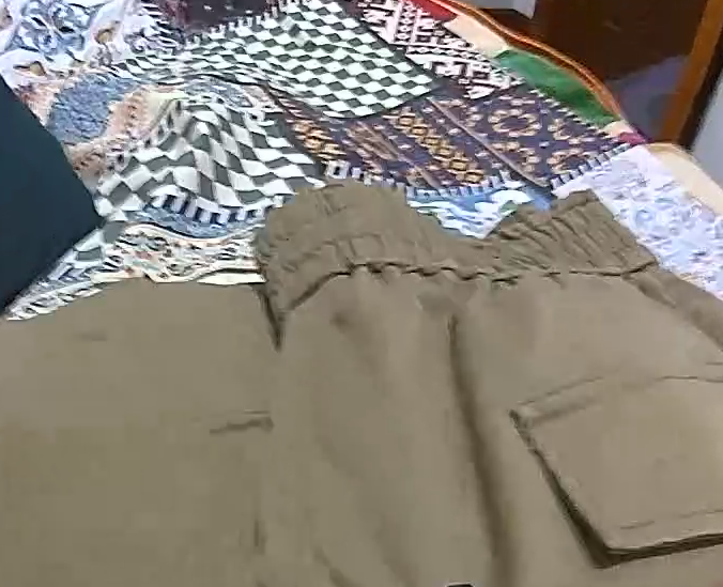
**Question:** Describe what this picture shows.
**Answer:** A garment with a gathered elastic waistband and a pocket lies spread out on a colorful patchwork-patterned cloth.

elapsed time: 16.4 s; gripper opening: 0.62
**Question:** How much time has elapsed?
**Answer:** The elapsed time is 16.4 s.

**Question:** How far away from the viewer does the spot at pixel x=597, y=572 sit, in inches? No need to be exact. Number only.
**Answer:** 6

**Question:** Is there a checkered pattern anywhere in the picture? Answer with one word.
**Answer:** Yes

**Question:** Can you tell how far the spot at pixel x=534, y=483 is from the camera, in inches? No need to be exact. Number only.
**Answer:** 6

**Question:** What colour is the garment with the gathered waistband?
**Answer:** The garment is olive brown.

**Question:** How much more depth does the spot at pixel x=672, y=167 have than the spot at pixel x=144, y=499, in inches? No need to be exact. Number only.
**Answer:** 13

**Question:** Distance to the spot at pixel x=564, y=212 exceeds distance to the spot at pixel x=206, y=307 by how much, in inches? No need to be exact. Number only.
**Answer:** 3

